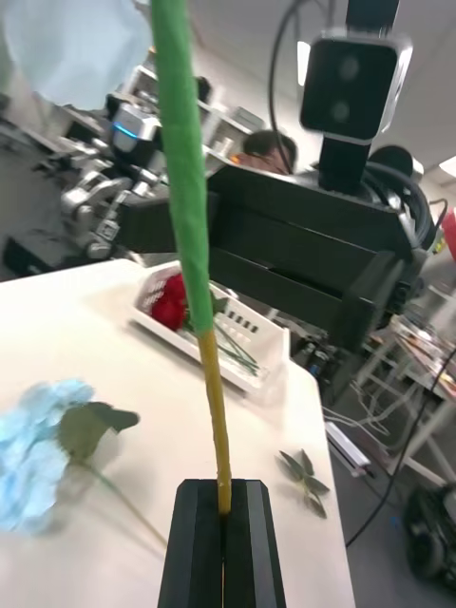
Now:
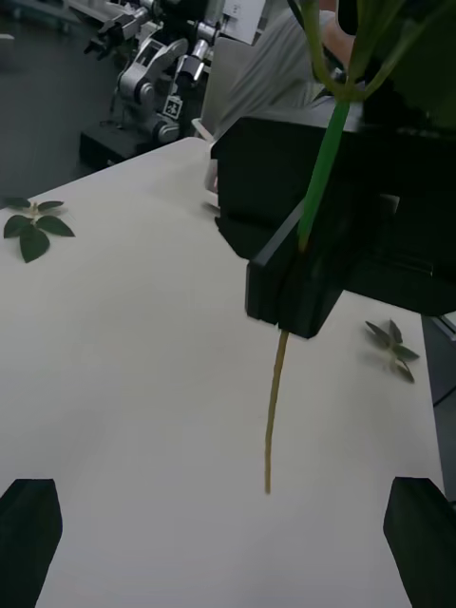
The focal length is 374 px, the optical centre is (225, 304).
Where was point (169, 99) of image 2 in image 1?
[105, 222]
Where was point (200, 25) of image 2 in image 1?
[143, 170]
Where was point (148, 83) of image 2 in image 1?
[88, 206]
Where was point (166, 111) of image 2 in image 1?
[100, 232]
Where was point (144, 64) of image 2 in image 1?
[88, 190]
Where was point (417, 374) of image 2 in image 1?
[329, 509]
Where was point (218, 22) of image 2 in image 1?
[160, 172]
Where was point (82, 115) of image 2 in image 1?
[13, 221]
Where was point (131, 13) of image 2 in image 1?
[83, 150]
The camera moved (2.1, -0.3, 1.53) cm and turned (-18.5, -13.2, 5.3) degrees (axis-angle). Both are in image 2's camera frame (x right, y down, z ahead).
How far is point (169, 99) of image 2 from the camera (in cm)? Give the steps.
Same point in image 1: (105, 222)
Lens distortion: small
Corrected for the turn = (105, 222) rotated by (18.5, 13.2, -5.3) degrees = (173, 98)
Parallax in x = 173 - 169 = 4 px, too small to triangulate
Estimated depth ≈ 218.3 cm
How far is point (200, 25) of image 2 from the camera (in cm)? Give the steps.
Same point in image 1: (143, 170)
Lens distortion: too large to triangulate
Estimated depth ≈ 206.7 cm
